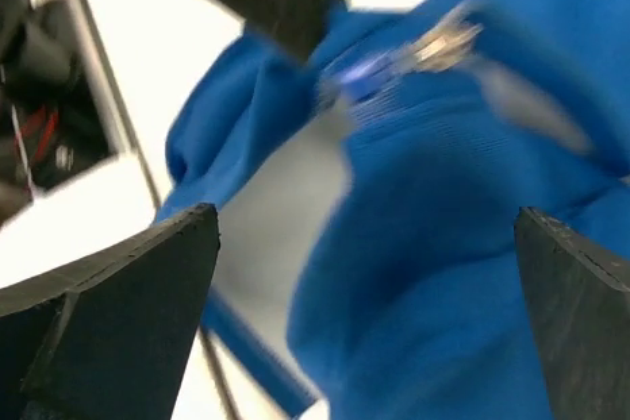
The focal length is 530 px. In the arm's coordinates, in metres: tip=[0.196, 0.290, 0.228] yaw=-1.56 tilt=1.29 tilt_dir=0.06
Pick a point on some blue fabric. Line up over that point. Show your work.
Blue fabric: at (410, 335)
Spot straight below the gripper: (416, 283)
Error right in the picture ≈ -0.004 m
Error up in the picture ≈ -0.023 m
Picture right, in the arm's axes = (cos(yaw), sin(yaw)) = (cos(-1.56), sin(-1.56)) = (0.011, -1.000)
Picture up, in the arm's axes = (-sin(yaw), cos(yaw)) = (1.000, 0.011)
Move = error right × picture right + error up × picture up = -0.004 × (0.011, -1.000) + (-0.023) × (1.000, 0.011) = (-0.023, 0.004) m
New position = tip + move = (0.196, 0.290) + (-0.023, 0.004) = (0.173, 0.294) m
Length of the move = √((-0.023)² + 0.004²) = 0.023 m
Lined up before the move (within 0.02 m)? 0.023 ≥ 0.02, so no
